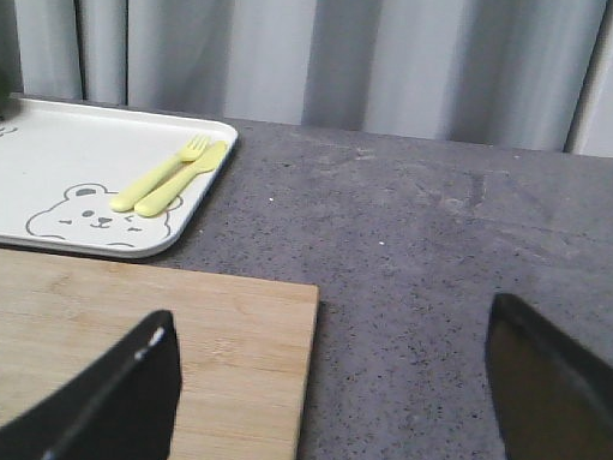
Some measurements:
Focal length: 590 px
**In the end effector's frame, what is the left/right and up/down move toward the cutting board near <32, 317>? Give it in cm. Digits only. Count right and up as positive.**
-18.6, -13.5

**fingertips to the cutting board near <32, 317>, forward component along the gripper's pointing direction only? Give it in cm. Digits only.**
21.7

